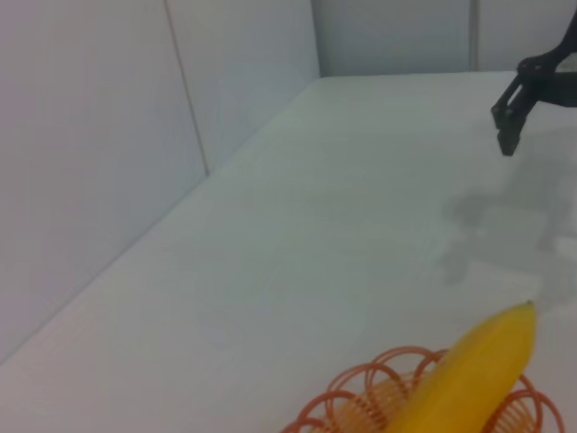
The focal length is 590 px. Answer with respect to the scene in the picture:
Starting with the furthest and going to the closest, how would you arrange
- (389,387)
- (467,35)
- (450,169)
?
(467,35) > (450,169) > (389,387)

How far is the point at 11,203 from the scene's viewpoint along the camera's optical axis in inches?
18.39

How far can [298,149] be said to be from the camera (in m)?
0.753

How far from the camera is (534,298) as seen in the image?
442 mm

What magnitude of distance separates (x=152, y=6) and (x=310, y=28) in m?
0.396

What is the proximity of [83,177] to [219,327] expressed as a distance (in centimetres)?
18.9

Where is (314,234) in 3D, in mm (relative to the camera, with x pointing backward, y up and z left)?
(-568, -18, -25)

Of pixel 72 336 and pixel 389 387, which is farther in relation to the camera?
pixel 72 336

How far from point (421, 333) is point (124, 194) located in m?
0.318

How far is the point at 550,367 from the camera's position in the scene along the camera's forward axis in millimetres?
384

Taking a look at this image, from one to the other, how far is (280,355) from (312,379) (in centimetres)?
3.6

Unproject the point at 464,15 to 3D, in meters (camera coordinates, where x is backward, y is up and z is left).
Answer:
(-0.874, 0.293, -0.255)

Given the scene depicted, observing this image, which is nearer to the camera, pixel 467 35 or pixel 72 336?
pixel 72 336

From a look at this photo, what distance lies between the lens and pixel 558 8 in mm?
824

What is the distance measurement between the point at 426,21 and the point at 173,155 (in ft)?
1.555

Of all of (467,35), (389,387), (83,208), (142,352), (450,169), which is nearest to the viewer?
(389,387)

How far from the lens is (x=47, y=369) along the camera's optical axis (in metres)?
0.464

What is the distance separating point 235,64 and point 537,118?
0.370 meters

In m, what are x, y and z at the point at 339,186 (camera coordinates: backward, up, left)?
(-0.647, 0.033, -0.055)

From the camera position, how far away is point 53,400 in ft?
1.421

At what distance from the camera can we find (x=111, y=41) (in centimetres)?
55.2

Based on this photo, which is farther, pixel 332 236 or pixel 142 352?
pixel 332 236

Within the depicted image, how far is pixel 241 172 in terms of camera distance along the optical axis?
2.363ft
